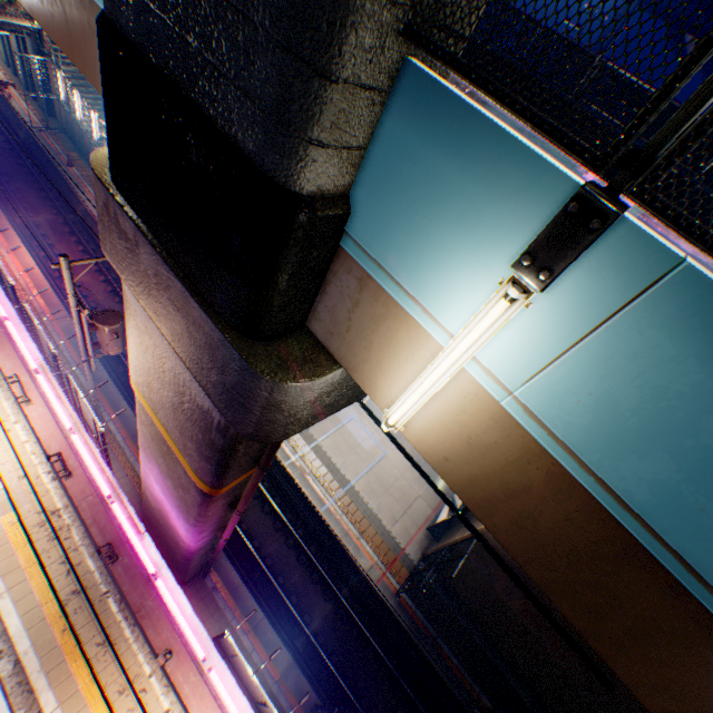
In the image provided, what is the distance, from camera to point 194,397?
16.9ft

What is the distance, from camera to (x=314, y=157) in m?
2.48

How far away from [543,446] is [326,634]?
60.0 ft

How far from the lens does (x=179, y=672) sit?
7.83 m

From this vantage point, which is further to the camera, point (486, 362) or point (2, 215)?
point (2, 215)

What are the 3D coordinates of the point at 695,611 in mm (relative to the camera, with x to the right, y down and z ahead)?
(2279, 1710, 2395)

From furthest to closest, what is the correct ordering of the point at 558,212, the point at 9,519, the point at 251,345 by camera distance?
1. the point at 9,519
2. the point at 251,345
3. the point at 558,212

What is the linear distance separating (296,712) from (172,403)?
574 inches

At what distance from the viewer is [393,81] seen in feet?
7.94

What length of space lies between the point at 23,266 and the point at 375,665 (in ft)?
90.9

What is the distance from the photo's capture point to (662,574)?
2.45m

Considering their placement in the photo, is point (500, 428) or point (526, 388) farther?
point (500, 428)

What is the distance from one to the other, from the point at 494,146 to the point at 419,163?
53cm

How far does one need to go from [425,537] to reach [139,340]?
18622 millimetres

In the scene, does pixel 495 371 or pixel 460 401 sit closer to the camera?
pixel 495 371

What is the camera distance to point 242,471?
21.9 feet

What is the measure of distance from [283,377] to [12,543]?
33.7 feet

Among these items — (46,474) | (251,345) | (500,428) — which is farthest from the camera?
(46,474)

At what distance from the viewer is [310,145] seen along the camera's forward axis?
7.91 feet

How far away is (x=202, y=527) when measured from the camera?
875cm

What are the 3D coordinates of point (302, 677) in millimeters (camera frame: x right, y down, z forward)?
(-2128, 12657, 14039)

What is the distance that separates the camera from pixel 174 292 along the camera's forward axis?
13.5 ft

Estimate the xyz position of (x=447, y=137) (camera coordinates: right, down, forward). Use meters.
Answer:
(0.59, -1.43, 2.33)
